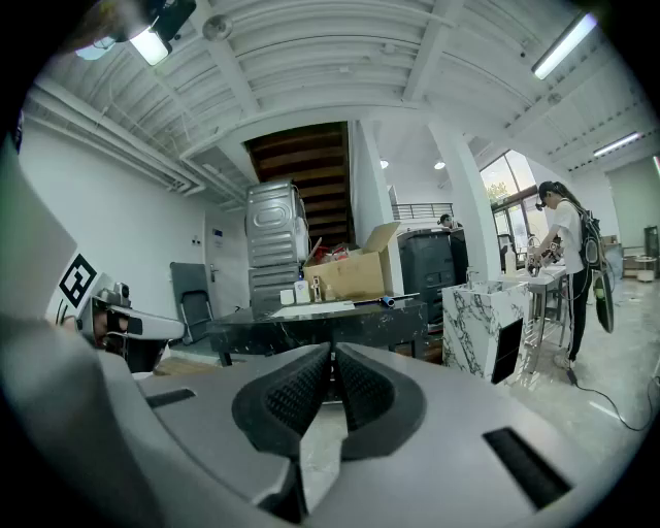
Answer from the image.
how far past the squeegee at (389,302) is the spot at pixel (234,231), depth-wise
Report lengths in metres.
2.68

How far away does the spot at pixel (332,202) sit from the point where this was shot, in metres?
2.57

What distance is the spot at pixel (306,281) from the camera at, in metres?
1.05

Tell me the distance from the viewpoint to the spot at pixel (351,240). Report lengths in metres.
3.19

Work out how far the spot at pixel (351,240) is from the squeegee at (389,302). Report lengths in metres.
2.64

